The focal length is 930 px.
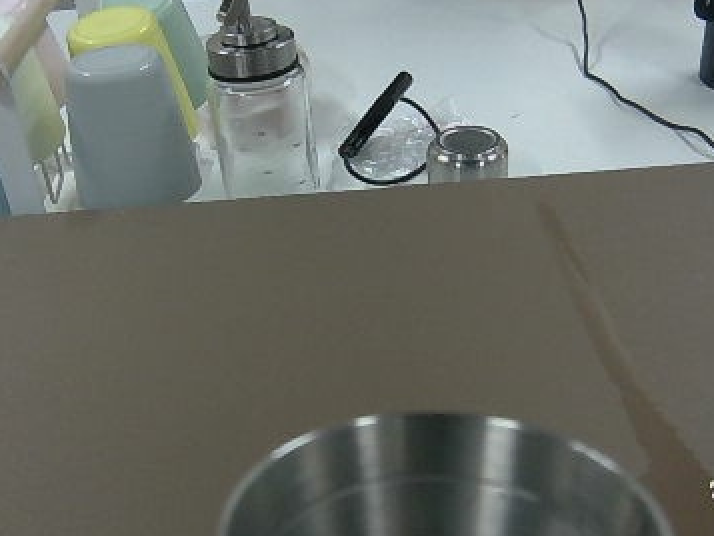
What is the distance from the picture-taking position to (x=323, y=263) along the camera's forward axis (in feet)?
1.449

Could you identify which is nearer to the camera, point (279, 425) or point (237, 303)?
point (279, 425)

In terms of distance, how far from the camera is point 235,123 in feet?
1.743

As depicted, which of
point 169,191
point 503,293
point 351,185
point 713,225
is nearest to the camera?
point 503,293

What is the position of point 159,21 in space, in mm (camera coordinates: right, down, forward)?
(-128, -160, 606)

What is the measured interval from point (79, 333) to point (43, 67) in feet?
0.948

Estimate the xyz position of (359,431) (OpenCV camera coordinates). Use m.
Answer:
(0.000, 0.040, 0.229)

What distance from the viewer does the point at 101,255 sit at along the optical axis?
0.460 metres

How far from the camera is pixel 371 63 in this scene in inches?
36.23

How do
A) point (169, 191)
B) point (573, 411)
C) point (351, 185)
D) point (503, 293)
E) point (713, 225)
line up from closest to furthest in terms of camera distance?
point (573, 411) → point (503, 293) → point (713, 225) → point (169, 191) → point (351, 185)

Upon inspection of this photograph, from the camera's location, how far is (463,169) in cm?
63.4

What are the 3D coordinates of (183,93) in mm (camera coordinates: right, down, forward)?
(-113, -114, 609)

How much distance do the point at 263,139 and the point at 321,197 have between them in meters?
0.064

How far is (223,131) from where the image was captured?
0.538 metres

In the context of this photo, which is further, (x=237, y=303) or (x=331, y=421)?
(x=237, y=303)

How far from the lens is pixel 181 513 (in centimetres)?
31.8

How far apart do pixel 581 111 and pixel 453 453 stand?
0.620 meters

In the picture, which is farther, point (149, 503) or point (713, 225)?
point (713, 225)

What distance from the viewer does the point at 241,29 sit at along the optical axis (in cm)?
51.8

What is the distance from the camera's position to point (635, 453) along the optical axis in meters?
0.327

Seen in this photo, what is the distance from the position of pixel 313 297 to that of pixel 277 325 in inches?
0.96

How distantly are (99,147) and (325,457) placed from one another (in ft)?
1.139

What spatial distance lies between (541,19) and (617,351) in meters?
0.686
